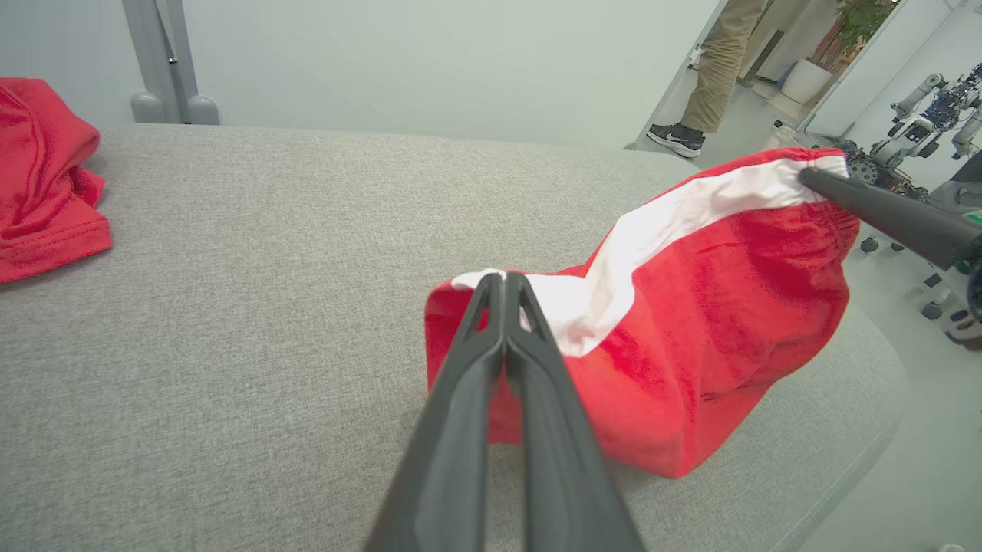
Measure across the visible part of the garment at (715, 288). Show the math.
Real span ≈ 13.5 cm
Endpoints: (662, 194), (770, 386)
Span in pixels = √((770 − 662)² + (386 − 194)²) = 220 px
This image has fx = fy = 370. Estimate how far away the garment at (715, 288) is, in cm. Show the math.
Depth = focal length × real span ÷ span in pixels = 370 × 13.5 ÷ 220 = 22.7 cm
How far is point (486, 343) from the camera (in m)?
0.076
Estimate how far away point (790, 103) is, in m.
3.633
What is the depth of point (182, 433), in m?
0.160
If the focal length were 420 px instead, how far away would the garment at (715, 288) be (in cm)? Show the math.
Depth = focal length × real span ÷ span in pixels = 420 × 13.5 ÷ 220 = 25.8 cm
